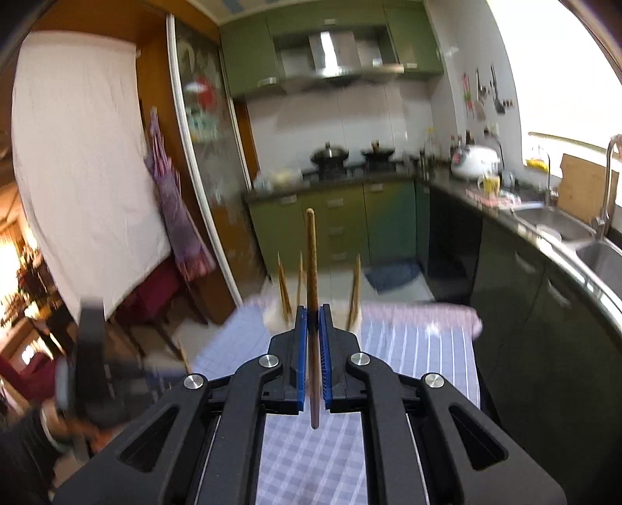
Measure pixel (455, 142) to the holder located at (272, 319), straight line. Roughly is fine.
1.9 metres.
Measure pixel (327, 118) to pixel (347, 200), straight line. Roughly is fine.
0.9 metres.
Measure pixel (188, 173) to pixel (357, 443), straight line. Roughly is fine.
1.4 metres.
